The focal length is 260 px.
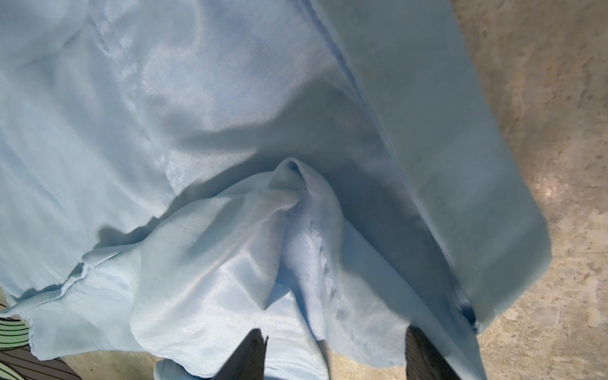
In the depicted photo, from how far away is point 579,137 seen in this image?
0.07 m

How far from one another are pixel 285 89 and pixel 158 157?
0.08 meters

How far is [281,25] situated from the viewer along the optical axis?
93 millimetres

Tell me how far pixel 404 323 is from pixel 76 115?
193mm

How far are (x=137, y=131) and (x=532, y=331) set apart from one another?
212mm

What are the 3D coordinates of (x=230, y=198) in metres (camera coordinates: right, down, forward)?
(-0.030, 0.004, 0.113)

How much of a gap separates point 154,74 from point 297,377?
0.682ft

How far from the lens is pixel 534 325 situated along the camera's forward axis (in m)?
0.10

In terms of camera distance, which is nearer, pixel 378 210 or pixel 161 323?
pixel 378 210

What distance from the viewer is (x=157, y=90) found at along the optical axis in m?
0.12

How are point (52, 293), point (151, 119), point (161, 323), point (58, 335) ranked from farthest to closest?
1. point (58, 335)
2. point (52, 293)
3. point (161, 323)
4. point (151, 119)

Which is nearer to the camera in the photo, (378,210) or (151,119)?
(378,210)

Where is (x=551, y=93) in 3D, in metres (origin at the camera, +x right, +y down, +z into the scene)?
(0.077, -0.028, 0.073)

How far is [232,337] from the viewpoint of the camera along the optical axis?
166mm

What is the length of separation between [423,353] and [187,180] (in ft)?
0.40

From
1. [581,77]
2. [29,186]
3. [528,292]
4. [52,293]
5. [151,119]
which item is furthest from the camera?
[52,293]

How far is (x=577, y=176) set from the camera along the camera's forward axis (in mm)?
77

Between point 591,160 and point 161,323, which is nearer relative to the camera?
point 591,160

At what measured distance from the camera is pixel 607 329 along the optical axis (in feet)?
0.30

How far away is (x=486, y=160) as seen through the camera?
0.08 m

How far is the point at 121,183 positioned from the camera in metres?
0.16

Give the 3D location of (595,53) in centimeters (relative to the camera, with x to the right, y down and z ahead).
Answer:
(8.3, -3.7, 6.5)

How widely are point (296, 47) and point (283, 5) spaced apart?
13mm
